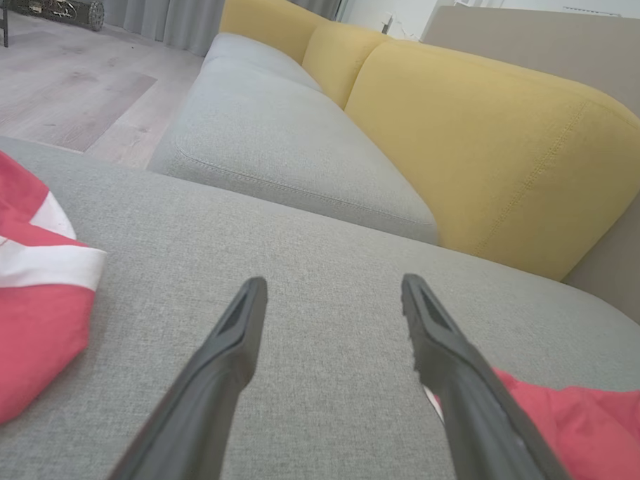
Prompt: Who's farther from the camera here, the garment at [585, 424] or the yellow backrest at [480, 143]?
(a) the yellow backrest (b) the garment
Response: a

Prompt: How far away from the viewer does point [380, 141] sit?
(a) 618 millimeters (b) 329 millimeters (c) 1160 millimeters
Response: c

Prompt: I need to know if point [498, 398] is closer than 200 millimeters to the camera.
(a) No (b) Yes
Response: b

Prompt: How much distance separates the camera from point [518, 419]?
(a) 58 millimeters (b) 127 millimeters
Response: a

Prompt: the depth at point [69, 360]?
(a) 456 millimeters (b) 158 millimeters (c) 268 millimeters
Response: b

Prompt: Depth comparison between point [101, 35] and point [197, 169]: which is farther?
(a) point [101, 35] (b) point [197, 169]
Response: a

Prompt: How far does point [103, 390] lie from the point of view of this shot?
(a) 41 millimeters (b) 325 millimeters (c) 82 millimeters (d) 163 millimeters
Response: d

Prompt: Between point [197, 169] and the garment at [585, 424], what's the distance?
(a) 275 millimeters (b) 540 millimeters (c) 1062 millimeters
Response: b

